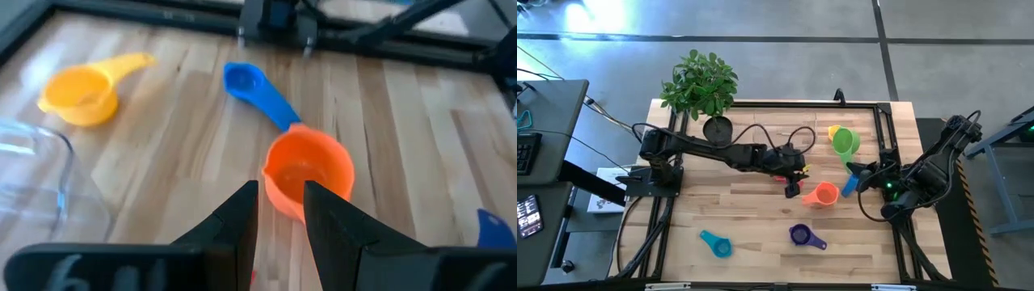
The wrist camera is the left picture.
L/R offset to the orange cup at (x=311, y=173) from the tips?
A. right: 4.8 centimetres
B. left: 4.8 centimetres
A
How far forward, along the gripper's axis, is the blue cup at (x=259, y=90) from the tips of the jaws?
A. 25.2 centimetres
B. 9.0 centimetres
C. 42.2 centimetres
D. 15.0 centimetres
A
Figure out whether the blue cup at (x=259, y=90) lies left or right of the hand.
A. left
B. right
A
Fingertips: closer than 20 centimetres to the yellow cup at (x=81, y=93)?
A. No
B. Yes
A
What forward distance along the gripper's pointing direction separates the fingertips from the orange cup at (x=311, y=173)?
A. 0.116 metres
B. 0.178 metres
B
